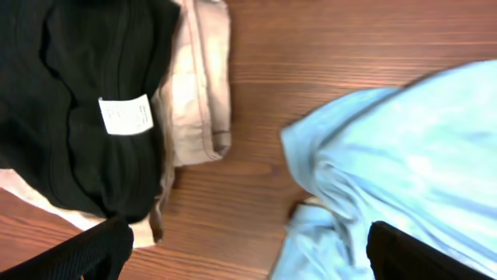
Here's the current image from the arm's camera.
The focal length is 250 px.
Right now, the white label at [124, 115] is 12.5 cm from the gripper tips.
